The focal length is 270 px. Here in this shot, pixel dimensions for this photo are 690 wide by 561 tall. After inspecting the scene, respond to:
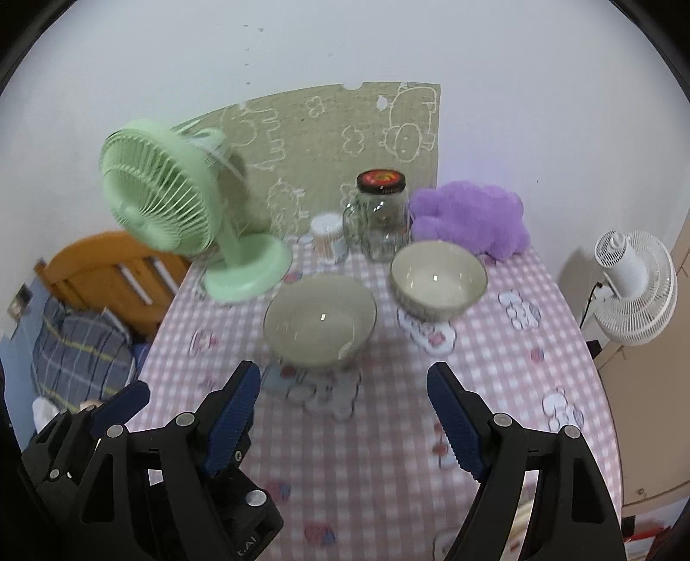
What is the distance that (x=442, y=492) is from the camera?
0.664 feet

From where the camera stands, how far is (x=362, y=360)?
325 mm

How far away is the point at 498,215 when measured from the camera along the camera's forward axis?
0.374 metres

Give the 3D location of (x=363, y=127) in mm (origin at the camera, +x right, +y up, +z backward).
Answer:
(34, 274, -370)

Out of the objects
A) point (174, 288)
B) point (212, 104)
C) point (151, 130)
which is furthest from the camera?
point (174, 288)

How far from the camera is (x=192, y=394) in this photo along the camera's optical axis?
0.307 metres

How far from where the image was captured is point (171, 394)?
0.308m

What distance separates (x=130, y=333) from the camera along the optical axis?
74.9 cm

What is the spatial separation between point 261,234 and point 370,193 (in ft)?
0.903

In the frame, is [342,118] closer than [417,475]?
No

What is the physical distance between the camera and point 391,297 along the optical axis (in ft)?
1.272

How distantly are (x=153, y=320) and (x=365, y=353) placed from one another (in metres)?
0.797

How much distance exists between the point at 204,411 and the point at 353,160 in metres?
0.440

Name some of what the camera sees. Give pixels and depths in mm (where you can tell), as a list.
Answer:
- green table fan (164, 202): 228 mm
- white fan (634, 284)
- smaller bowl (439, 278): 364 mm
- larger bowl (320, 319): 339 mm

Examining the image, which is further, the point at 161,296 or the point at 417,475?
the point at 161,296

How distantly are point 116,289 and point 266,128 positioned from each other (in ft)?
2.362

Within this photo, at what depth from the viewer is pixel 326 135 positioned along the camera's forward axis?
38.3 centimetres

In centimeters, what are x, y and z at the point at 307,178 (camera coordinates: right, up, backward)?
(-6.3, 21.1, -44.3)
